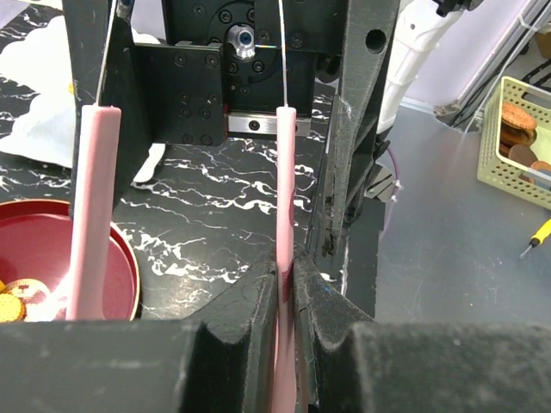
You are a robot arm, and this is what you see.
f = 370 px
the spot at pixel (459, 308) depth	594mm.
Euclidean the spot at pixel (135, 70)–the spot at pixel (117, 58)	21mm.
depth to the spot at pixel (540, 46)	2356mm.
